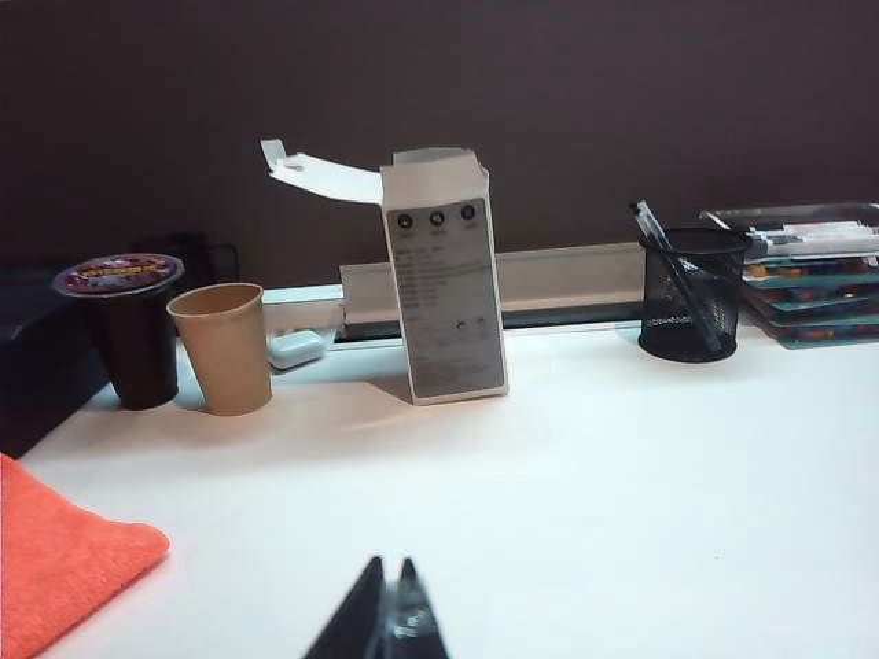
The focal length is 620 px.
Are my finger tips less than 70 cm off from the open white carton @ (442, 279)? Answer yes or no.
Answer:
Yes
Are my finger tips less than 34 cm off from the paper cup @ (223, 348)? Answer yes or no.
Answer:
No
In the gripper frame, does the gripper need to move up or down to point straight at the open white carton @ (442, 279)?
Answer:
Down
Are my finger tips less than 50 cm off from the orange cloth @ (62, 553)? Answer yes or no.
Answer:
Yes
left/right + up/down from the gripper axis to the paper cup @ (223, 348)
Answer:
17.3 cm to the left / 16.9 cm down
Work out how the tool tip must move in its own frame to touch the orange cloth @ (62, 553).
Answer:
21.6 cm to the left / 20.7 cm down / 18.5 cm forward
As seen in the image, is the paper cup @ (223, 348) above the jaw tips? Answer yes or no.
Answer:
Yes
